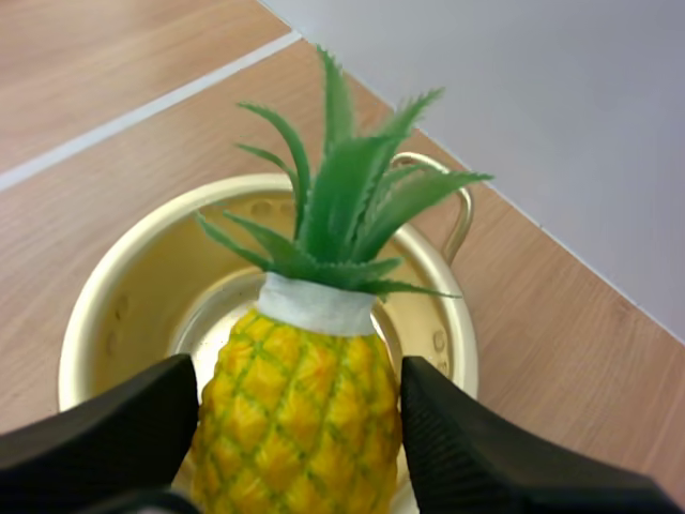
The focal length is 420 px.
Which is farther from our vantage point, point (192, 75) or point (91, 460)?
point (192, 75)

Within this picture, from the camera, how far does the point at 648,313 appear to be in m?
0.276

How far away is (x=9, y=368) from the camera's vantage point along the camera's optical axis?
0.698ft

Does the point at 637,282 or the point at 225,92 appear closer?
the point at 637,282

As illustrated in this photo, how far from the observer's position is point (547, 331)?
26.2 centimetres

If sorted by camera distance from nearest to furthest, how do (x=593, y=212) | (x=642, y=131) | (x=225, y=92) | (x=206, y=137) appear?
1. (x=642, y=131)
2. (x=593, y=212)
3. (x=206, y=137)
4. (x=225, y=92)

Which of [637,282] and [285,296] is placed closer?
[285,296]

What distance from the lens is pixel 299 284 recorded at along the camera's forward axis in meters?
0.107

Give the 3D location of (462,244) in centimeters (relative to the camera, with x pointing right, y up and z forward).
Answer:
(8.1, 1.1, 28.4)

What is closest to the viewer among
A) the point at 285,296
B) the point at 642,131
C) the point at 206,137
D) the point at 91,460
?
the point at 91,460

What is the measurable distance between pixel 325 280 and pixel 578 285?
24.0 cm

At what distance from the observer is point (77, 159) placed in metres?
0.277

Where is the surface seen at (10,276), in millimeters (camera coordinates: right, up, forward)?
(-191, -9, 235)

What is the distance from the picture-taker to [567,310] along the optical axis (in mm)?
271

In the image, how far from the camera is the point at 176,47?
0.338 m

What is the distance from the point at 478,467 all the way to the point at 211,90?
33.0 centimetres

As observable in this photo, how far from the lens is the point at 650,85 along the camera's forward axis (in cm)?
19.5

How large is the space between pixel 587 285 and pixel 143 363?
27.7 cm

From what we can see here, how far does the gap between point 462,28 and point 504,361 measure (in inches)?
7.98

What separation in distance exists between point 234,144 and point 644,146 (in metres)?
0.251

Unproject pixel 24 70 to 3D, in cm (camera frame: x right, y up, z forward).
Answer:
(-23.9, 14.2, 30.6)

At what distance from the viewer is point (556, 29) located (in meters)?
0.211

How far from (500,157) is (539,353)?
0.440ft
